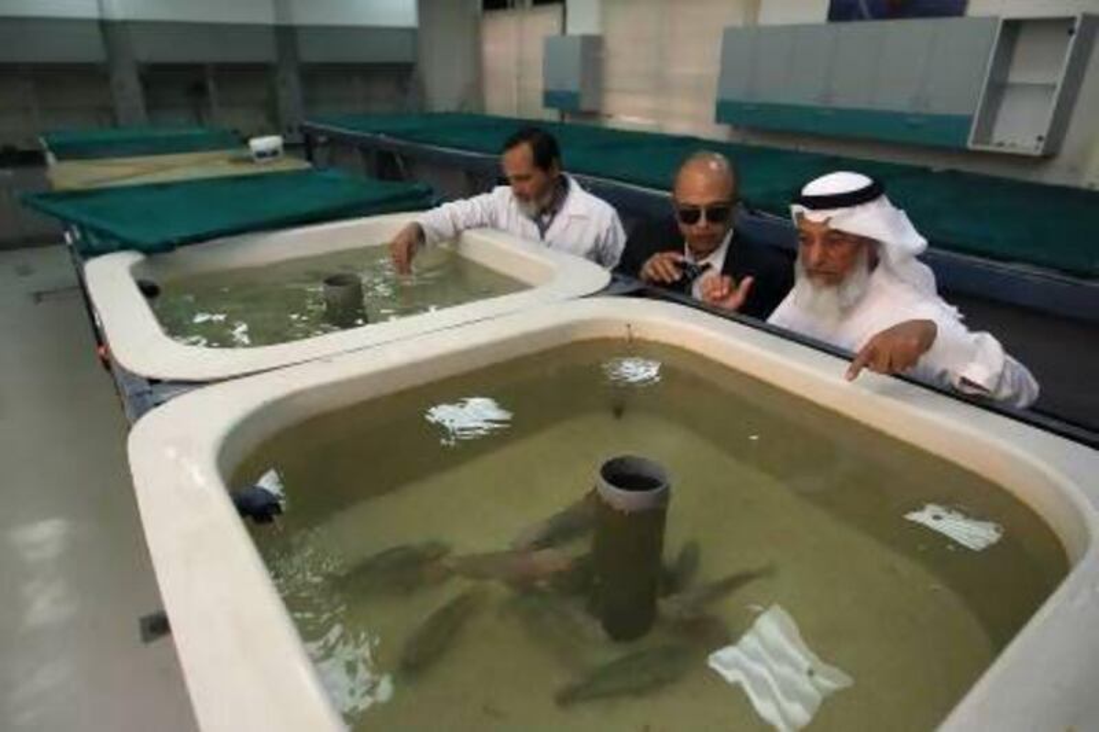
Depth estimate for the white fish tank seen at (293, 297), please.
9.9 ft
